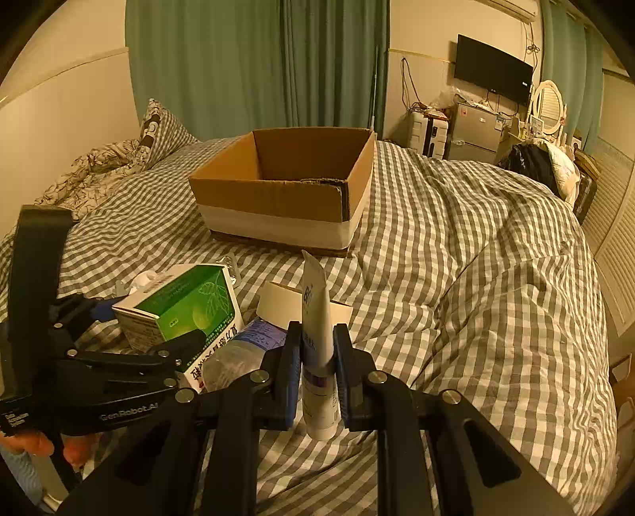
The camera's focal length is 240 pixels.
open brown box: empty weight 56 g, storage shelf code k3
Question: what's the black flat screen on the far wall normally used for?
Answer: it's normally used for watching shows, films and other video.

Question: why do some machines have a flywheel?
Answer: a flywheel stores rotational energy and helps keep the machine's speed steady.

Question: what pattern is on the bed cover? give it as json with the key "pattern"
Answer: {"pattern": "checkered"}

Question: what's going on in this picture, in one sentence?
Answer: black gripper jaws are around a white tube above a bed, with an open box and a few other items lying on the covers.

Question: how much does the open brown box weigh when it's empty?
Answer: 56 g

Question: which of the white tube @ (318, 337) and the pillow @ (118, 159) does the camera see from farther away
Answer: The pillow.

